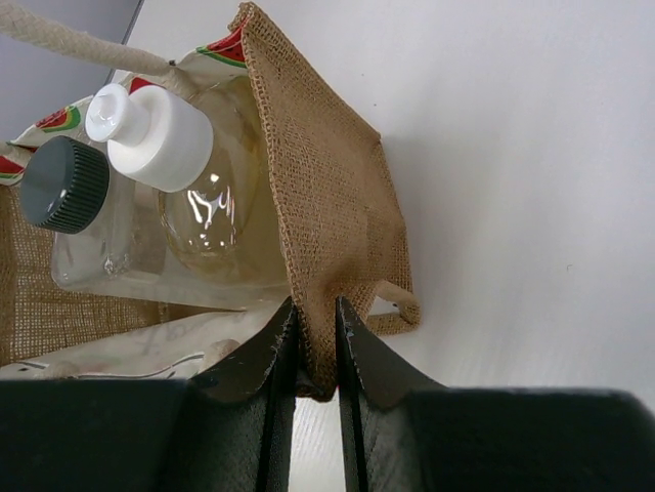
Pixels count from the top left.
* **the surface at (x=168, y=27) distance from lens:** 44.2cm
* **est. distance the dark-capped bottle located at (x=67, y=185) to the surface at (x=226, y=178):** 5.5cm
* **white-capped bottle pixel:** (x=155, y=133)
